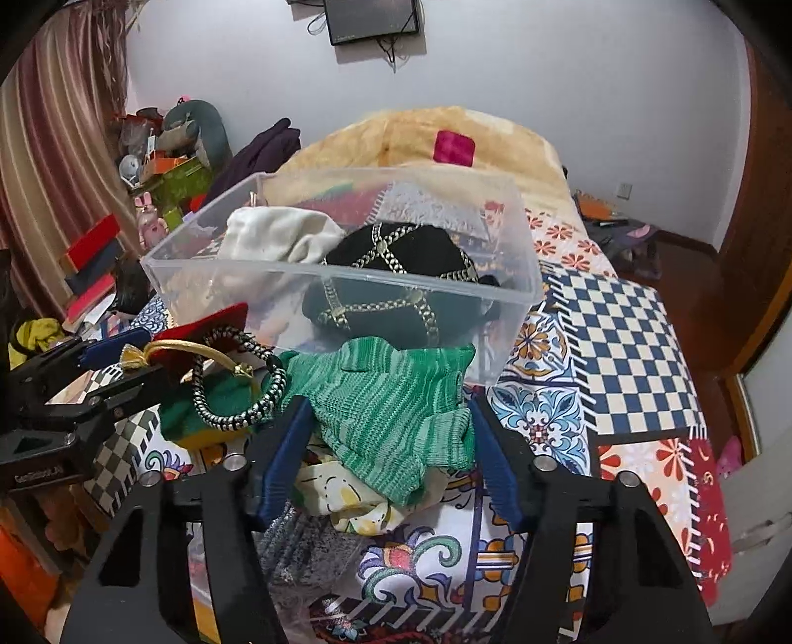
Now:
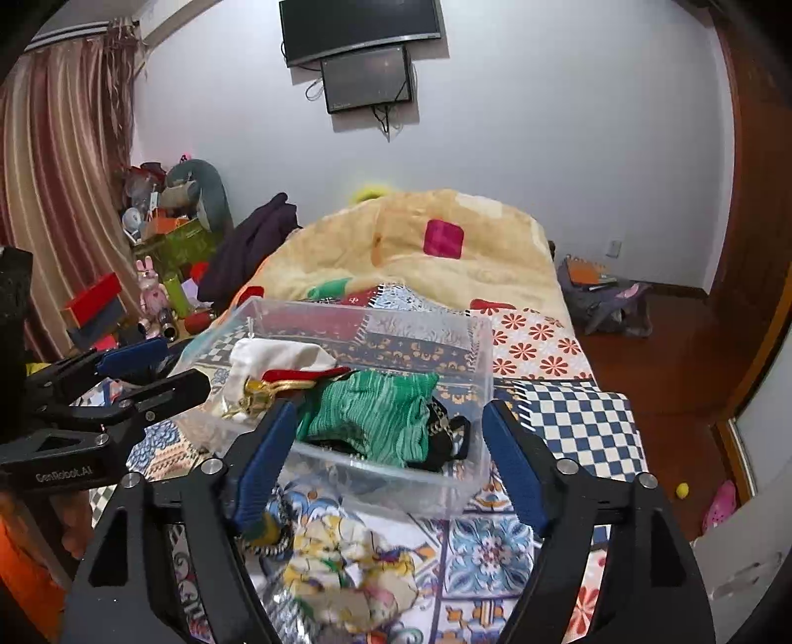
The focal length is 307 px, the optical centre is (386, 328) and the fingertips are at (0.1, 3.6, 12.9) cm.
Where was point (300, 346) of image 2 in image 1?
[306, 212]
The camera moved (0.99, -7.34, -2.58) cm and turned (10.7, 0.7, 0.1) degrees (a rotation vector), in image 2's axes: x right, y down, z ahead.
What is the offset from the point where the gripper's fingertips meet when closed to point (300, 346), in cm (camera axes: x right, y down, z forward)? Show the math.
Match in image 1: (306, 212)
Lens distortion: too large to triangulate
Depth ≈ 29.7 cm
Right of the camera ≈ -8.6 cm
Down from the camera ≈ 1.8 cm
From the fingertips = (right, down, depth) - fingertips = (-8.6, 1.8, 29.7) - (0.1, 3.6, 12.9) = (-8.7, -1.8, 16.8) cm
Between the fingers? no
